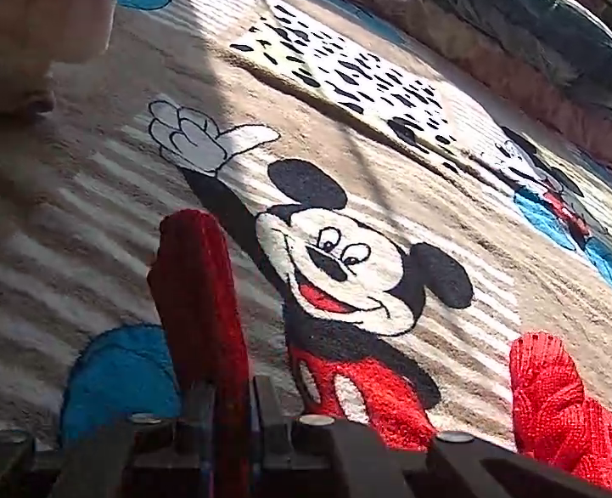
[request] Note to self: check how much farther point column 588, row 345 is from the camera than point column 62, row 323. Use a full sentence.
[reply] Point column 588, row 345 is more remote from the camera than point column 62, row 323 by 23.9 centimetres.
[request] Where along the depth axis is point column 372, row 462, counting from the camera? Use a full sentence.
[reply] The camera is separated from point column 372, row 462 by 9.0 centimetres.
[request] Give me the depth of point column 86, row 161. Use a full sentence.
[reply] The depth of point column 86, row 161 is 32.4 centimetres.
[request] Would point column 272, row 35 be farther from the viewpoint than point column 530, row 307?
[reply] Yes.
